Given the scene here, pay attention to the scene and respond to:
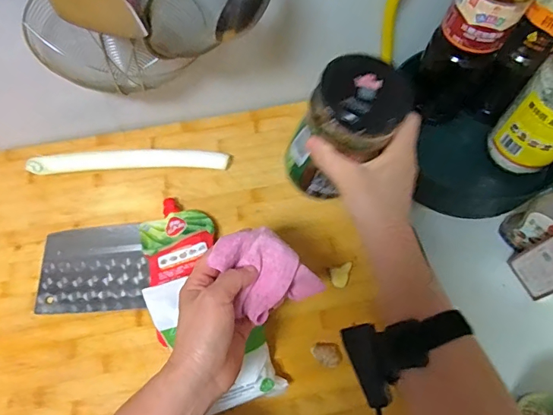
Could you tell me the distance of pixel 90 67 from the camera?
513 mm

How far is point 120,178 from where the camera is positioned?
0.614 m

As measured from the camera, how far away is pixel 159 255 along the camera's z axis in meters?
0.539

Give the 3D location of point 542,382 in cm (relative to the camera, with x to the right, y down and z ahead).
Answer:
(31.6, 20.8, 53.6)

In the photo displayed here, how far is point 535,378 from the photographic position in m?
0.539

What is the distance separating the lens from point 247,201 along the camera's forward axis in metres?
0.600

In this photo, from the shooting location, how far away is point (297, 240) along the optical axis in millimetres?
576

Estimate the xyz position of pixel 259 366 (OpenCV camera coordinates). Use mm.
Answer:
(-18, 170, 469)

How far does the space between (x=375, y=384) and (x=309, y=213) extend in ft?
0.820

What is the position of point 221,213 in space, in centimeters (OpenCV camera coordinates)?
(-7.4, 0.9, 58.9)

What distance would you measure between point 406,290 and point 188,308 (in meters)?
0.187

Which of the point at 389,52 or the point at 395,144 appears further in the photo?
the point at 389,52

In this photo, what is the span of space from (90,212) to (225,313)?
32.5cm

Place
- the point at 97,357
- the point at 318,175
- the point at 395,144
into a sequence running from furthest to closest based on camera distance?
1. the point at 97,357
2. the point at 318,175
3. the point at 395,144

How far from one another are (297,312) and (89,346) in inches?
9.86

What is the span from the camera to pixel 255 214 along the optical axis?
1.945ft

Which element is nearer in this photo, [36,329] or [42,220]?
[36,329]

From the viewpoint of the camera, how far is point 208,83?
1.994 ft

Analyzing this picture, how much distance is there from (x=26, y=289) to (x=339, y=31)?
511 millimetres

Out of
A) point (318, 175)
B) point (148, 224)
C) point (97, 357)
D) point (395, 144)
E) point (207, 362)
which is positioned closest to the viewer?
point (207, 362)

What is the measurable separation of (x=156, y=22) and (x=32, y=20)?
0.148 m

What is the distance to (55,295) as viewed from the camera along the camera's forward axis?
0.533 m

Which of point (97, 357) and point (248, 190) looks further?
point (248, 190)
